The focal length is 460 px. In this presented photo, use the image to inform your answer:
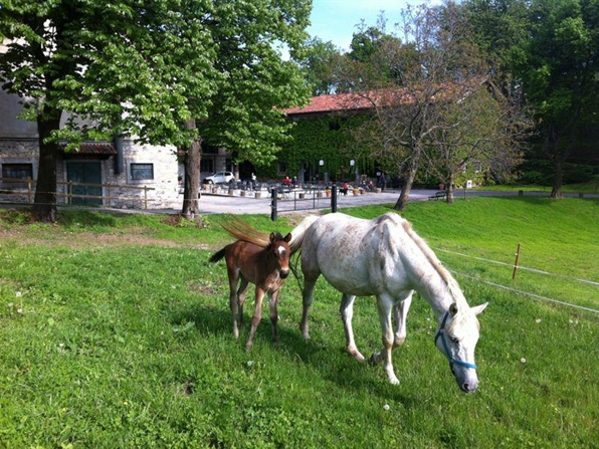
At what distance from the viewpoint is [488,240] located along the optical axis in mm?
26023

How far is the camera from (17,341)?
5371mm

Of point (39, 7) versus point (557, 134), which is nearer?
point (39, 7)

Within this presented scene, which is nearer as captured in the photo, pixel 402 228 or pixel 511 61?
pixel 402 228

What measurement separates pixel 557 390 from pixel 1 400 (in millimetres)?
6059

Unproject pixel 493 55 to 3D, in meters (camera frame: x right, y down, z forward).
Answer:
(15.27, -13.26, 35.68)

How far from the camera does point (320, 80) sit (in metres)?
53.4

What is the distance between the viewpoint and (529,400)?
5143mm

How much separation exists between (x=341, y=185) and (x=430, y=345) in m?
39.3

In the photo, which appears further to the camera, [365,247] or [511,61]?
[511,61]

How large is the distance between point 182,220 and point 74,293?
12.5m

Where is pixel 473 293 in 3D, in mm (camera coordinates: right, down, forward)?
(3889, 1546, 10140)

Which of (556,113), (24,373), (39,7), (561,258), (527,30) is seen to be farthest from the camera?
(527,30)

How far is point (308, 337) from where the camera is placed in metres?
6.76

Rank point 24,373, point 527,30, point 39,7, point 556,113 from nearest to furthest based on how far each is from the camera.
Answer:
point 24,373 < point 39,7 < point 556,113 < point 527,30

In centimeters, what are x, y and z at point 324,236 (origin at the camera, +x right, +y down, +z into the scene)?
(36, 18, 669)

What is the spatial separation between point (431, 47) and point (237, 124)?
50.7ft

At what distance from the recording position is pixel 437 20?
91.5 ft

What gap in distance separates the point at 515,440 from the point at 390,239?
7.96 ft

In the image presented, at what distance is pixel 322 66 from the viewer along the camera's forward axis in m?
34.8

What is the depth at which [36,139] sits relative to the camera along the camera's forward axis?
2497 cm

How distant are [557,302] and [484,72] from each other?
75.6 ft

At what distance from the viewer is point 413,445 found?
4.30 m
